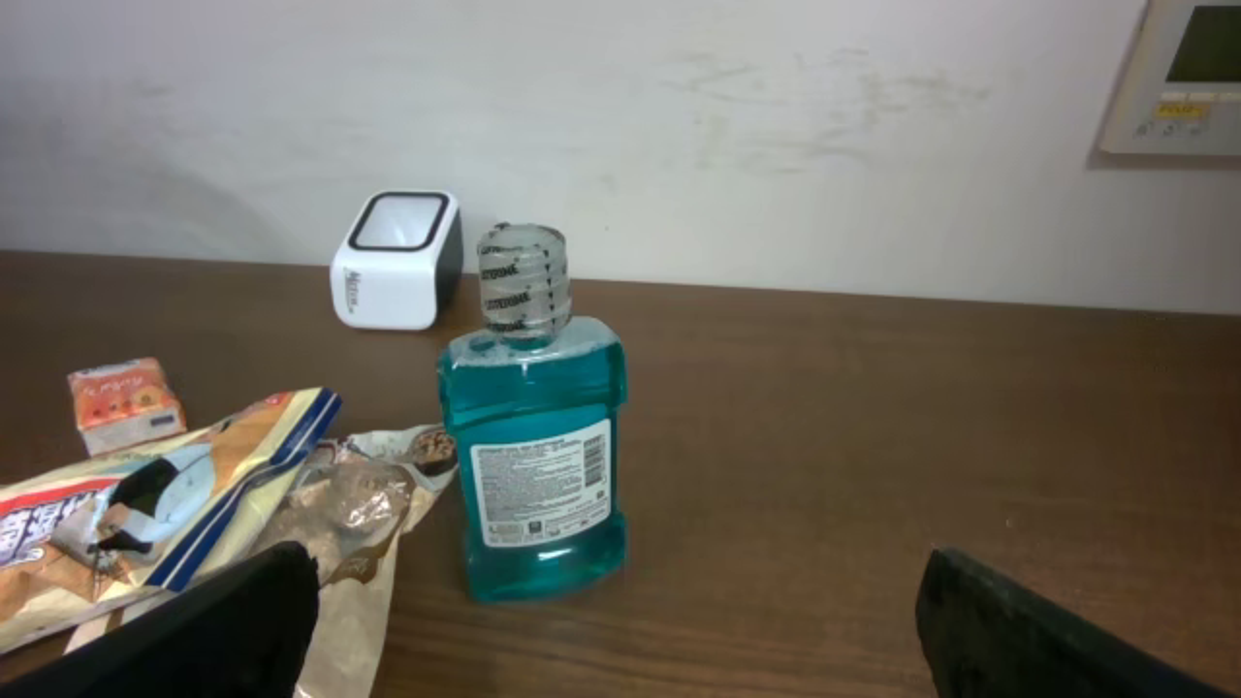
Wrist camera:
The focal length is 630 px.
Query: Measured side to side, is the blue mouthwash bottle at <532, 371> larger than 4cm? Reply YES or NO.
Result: YES.
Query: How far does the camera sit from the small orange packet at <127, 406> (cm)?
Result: 38.0cm.
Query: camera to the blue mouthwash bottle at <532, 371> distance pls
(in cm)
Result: 23.8cm.
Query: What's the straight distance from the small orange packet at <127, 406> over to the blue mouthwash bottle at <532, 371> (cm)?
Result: 30.3cm.
